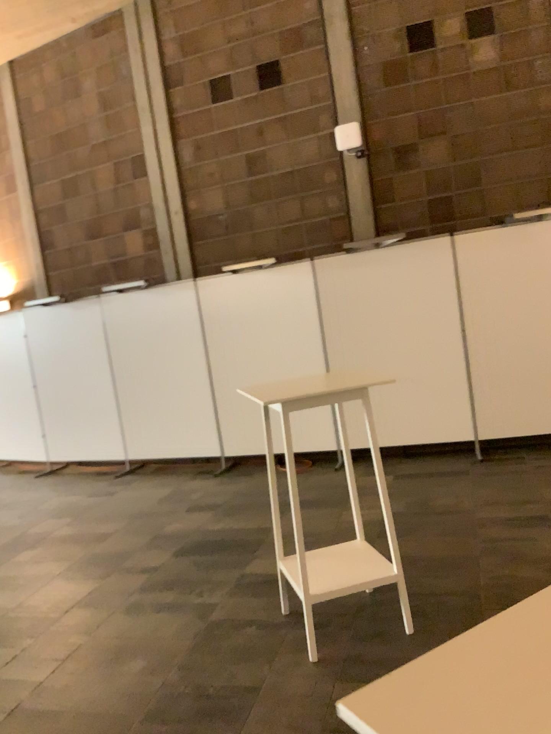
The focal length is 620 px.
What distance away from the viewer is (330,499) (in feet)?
15.0

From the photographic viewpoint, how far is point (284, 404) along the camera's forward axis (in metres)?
2.86

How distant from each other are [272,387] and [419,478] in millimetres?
2321

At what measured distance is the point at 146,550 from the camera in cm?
421

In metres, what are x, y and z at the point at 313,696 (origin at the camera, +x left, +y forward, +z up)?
(-0.15, 2.44, -1.34)

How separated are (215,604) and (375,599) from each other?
0.85 m

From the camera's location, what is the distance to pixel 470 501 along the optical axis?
427 cm

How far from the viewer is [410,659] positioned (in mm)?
2559

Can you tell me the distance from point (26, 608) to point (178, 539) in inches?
42.6

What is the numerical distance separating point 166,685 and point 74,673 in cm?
50

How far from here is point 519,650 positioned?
2.02 ft

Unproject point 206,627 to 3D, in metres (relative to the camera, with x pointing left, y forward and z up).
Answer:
(0.34, 3.07, -1.34)

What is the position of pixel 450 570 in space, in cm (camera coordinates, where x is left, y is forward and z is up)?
(-95, 333, -114)

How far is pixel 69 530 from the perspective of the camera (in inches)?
191

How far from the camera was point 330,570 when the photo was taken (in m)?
2.89

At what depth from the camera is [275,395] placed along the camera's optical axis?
9.54ft
